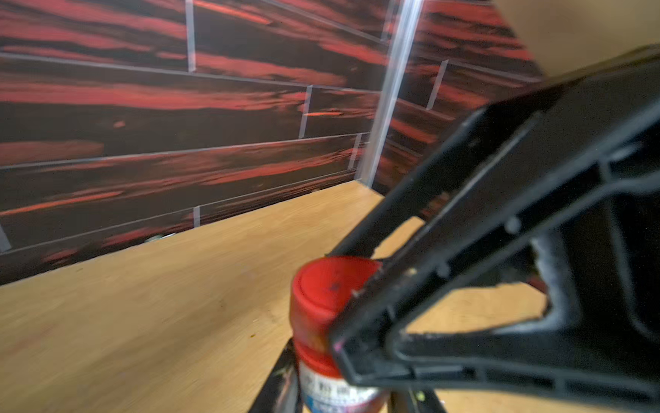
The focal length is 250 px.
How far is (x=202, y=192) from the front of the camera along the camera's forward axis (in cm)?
47.7

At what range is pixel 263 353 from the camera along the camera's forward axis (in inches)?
12.97

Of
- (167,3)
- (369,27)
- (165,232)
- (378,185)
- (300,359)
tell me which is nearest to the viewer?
(300,359)

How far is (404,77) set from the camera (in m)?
0.68

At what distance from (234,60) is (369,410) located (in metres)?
0.45

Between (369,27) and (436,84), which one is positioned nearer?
(369,27)

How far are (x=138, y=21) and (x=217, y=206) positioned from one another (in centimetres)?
29.2

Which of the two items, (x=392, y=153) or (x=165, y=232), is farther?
(x=392, y=153)

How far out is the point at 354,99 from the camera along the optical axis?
2.107 feet

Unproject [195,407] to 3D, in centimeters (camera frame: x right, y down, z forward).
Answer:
(-13.9, 19.5, 27.3)

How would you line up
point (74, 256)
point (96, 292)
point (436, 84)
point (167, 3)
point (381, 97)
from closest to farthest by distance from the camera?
point (167, 3) → point (96, 292) → point (74, 256) → point (436, 84) → point (381, 97)

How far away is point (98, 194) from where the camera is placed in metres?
0.37

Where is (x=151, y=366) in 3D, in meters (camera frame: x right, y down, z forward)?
(-0.199, 0.167, 0.296)

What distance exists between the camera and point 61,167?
0.33 meters

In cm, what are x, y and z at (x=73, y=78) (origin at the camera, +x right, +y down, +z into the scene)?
(-28.5, -13.4, 29.5)

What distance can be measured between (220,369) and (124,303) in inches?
6.28

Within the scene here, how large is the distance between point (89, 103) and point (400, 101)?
64.0 centimetres

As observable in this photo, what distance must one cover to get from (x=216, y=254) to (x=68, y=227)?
7.48 inches

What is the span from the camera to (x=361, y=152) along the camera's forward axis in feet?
2.56

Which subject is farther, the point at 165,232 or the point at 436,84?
the point at 436,84

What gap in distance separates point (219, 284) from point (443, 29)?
69.2 centimetres

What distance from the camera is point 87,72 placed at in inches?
11.79

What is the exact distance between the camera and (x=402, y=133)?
0.72 metres
